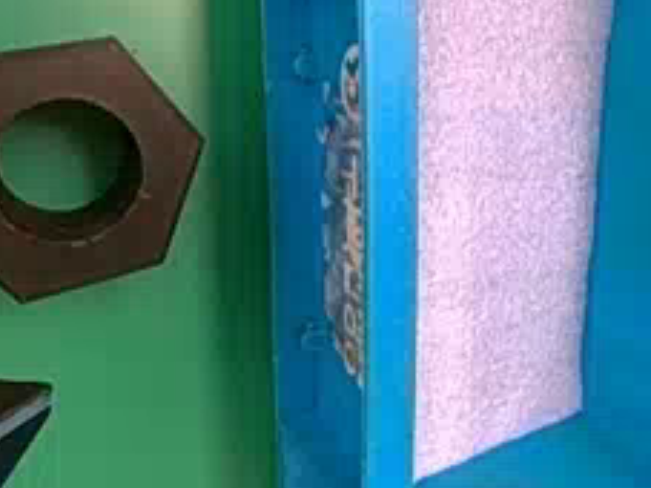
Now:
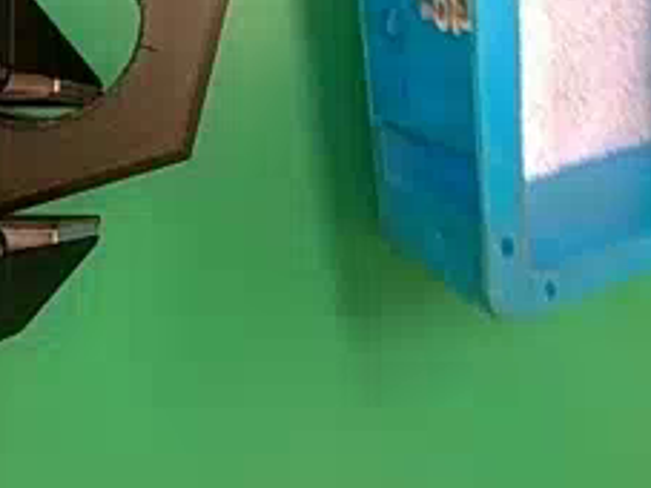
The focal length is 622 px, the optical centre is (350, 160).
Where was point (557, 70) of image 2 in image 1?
[477, 360]
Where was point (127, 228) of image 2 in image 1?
out of view
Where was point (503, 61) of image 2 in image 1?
[394, 465]
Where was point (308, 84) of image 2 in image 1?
[212, 391]
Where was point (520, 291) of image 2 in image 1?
out of view
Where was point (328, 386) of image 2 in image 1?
out of view
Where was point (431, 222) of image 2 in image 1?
out of view
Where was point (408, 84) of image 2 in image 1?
[317, 395]
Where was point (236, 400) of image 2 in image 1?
out of view
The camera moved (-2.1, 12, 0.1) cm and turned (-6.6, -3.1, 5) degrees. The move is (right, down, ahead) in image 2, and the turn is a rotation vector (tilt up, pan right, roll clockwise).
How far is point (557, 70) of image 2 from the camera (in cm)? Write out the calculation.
Same point in image 1: (477, 360)
Lens distortion: small
Corrected for the turn = (477, 360) rotated by (6.6, 3.1, -5) degrees = (522, 273)
Shift in y = 273 - 70 = 203 px
Pixels from centre = 273 - 160 = 113 px
Depth = (focal length * move down - pixels from centre * move ahead) / shift = (622 * 12 - 113 * 0.1) / 203 = (7464 - 11.3) / 203 = 7452.7 / 203 = 36.7 cm
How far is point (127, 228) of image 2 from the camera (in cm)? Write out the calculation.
Same point in image 1: out of view, so can't triangulate
Depth ≈ 29.2 cm
